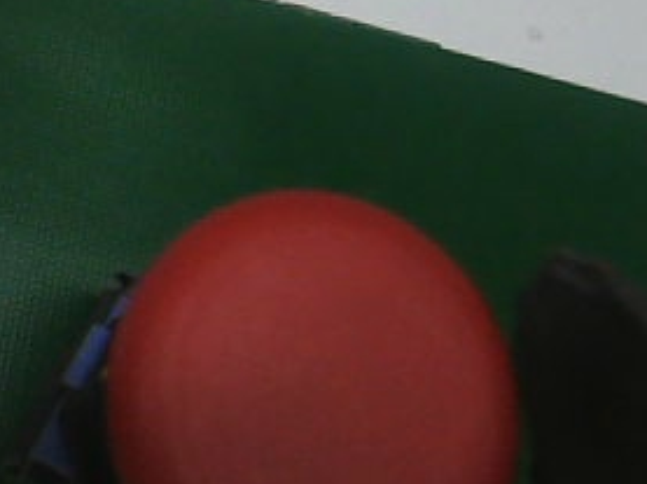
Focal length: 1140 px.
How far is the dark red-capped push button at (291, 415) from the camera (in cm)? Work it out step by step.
Physical span ≈ 3.8 cm
Edges: (108, 415), (515, 415)
Span in the image = 515 − 108 = 407 px
Distance from the camera = focal length × physical span / span in the image = 1140 × 3.8 / 407 = 10.6 cm
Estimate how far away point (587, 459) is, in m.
0.11
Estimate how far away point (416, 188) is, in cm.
19.6
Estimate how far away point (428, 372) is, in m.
0.11
